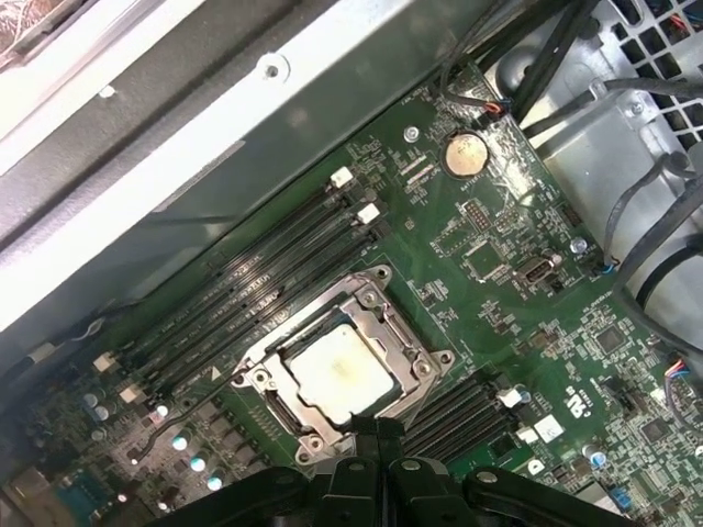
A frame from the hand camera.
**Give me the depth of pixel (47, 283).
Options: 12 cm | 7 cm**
7 cm

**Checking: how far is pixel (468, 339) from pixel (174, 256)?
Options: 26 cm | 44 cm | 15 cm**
15 cm

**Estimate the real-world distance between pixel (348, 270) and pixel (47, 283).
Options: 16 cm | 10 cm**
16 cm

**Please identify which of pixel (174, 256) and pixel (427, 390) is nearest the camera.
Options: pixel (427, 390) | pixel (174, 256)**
pixel (174, 256)

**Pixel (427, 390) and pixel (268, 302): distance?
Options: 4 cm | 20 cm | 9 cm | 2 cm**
9 cm

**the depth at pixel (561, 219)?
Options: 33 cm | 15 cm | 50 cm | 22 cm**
22 cm

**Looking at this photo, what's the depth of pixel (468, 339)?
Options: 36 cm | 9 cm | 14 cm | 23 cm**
23 cm

